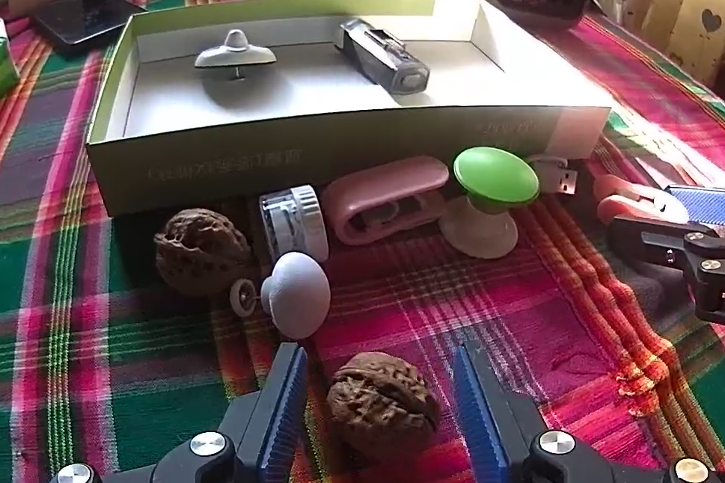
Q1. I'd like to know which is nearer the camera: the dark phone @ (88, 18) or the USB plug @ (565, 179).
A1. the USB plug

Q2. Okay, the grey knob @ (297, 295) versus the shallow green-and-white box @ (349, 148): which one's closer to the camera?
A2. the grey knob

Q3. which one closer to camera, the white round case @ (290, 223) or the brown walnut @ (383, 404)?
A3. the brown walnut

